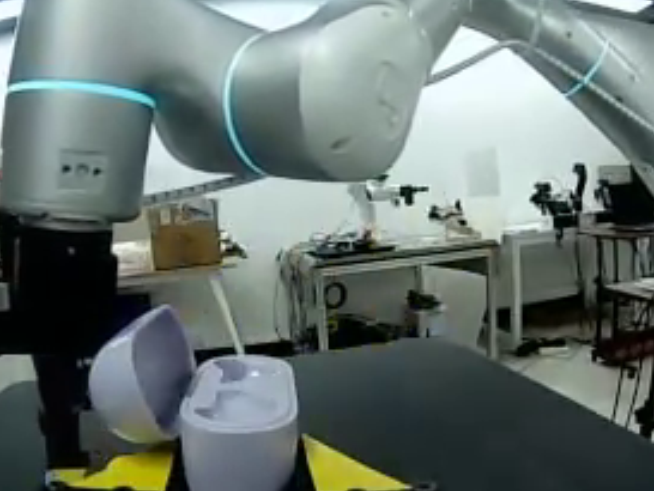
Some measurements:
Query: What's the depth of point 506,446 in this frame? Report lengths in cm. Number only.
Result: 40.2
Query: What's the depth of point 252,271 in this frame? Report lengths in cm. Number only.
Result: 309.1
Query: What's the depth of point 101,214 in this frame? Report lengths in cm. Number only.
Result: 26.5
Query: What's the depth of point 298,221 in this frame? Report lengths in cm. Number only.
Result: 313.5
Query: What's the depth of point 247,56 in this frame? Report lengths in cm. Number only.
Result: 26.5
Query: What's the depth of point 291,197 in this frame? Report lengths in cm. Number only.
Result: 312.6
